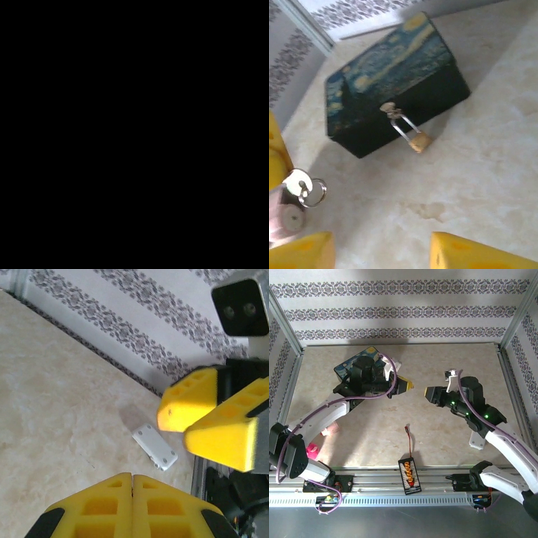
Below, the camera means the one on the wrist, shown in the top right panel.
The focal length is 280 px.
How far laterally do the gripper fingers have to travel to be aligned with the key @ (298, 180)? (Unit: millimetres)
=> 42 mm left
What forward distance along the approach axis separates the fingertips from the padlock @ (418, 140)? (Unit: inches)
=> 13 in
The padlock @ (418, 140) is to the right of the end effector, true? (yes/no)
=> yes
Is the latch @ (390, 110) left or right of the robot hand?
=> right
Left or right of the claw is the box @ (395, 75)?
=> right
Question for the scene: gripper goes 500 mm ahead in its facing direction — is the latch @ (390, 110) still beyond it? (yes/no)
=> no
